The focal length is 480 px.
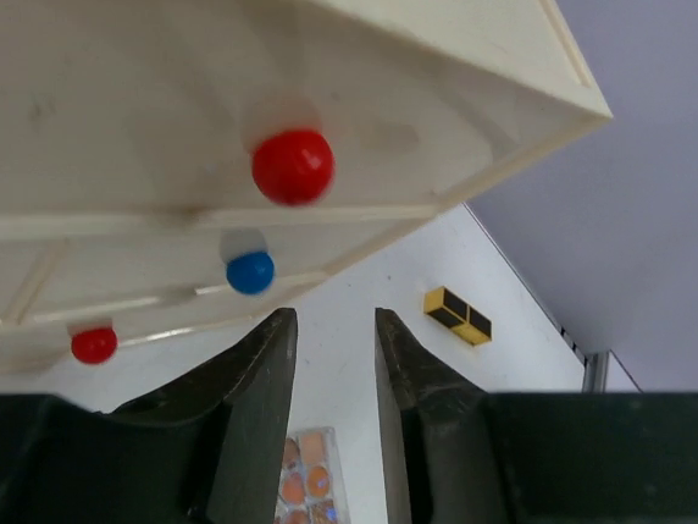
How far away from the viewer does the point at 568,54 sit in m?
0.16

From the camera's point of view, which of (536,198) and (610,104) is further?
(536,198)

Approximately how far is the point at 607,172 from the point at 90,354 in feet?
1.82

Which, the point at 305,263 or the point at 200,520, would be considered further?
the point at 305,263

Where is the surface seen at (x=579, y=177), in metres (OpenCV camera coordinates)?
(0.274, -0.100, 0.568)

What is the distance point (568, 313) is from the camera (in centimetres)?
67.3

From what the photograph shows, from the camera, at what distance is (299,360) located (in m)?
0.34

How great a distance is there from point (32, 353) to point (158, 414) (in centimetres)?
18.6

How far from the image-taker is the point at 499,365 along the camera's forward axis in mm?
496

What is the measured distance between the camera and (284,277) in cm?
24.5

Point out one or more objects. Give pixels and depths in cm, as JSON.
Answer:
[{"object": "yellow black block", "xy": [458, 315], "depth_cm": 44.4}, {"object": "red knob", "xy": [293, 166], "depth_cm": 10.7}, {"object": "palette", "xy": [305, 500], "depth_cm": 29.3}]

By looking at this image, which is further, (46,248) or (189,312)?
(189,312)

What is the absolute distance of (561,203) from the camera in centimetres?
59.2

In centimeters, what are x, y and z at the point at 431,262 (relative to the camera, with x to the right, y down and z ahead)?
(8.4, 0.0, 48.7)

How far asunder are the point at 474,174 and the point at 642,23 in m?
0.42

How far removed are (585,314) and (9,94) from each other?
71.4cm

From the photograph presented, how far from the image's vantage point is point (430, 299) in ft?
1.48

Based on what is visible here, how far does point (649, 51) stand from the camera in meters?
0.47
